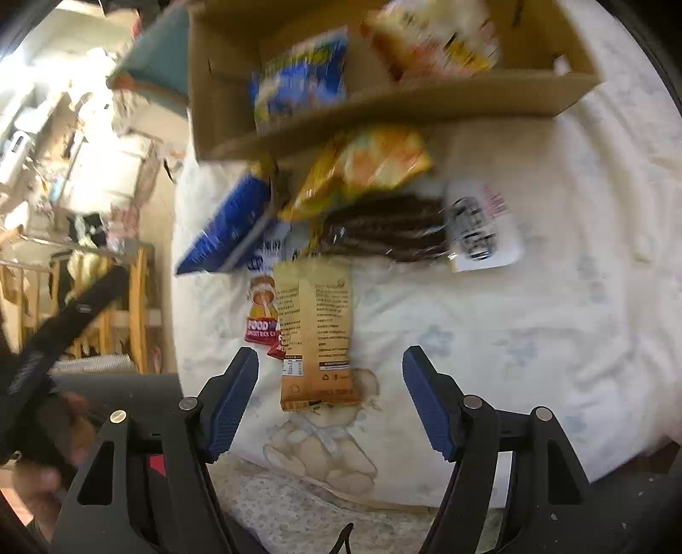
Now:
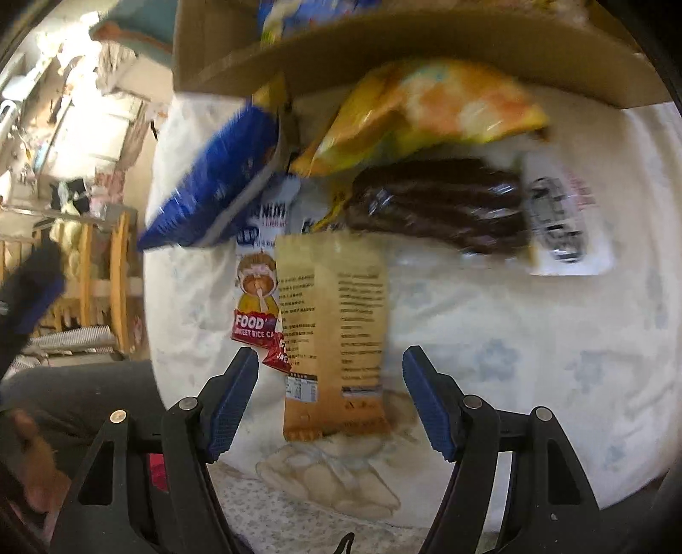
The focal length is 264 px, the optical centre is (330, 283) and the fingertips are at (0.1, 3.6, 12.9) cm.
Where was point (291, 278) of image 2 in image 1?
[284, 290]
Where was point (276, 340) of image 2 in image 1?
[276, 337]
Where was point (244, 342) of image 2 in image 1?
[253, 342]
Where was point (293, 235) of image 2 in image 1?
[287, 261]
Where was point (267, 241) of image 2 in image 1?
[269, 266]
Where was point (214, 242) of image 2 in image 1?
[232, 269]
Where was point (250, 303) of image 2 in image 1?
[258, 311]
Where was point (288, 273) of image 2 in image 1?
[282, 287]
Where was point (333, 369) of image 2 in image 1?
[313, 350]
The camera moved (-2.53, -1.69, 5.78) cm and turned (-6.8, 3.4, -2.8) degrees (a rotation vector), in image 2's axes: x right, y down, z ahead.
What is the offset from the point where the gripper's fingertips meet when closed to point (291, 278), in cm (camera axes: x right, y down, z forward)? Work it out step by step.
In image 1: (284, 290)
Lens distortion: small
Corrected for the turn = (284, 290) rotated by (6.8, -3.4, 2.8) degrees = (268, 256)
Disparity in x = 268 - 291 = -23 px
Pixels from centre = 268 - 330 = -62 px
Depth = (focal length * move right - pixels from centre * move ahead) / disparity = (264 * (-2.53) - (-62) * 5.78) / (-23) = (-667.92 - (-358.36)) / (-23) = -309.56 / (-23) = 13.5 cm
Right of the camera = (x - centre x) * depth / focal length = (291 - 330) * 13.5 / 264 = -2.0 cm
Down from the camera = (y - centre y) * depth / focal length = (278 - 283) * 13.5 / 264 = -0.3 cm
From the fingertips = (right, down, depth) - fingertips = (-2.0, -0.3, 13.5) - (0.1, 3.6, 12.9) = (-2.1, -3.9, 0.6) cm
Is that point where the fingertips would close? no
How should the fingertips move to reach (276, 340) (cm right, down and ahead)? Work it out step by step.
In image 1: (276, 337)
Lens distortion: small
Corrected for the turn = (276, 337) rotated by (6.8, -3.4, 2.8) degrees = (259, 302)
Disparity in y = 302 - 340 = -38 px
Pixels from centre = 302 - 283 = 19 px
Depth = (focal length * move down - pixels from centre * move ahead) / disparity = (264 * (-1.69) - 19 * 5.78) / (-38) = (-446.16 - 109.82) / (-38) = -555.98 / (-38) = 14.6 cm
Right of the camera: about -3.1 cm
Down from the camera: about 3.3 cm
From the fingertips = (right, down, depth) - fingertips = (-3.1, 3.3, 14.6) - (0.1, 3.6, 12.9) = (-3.2, -0.3, 1.7) cm
Is that point where the fingertips would close? no
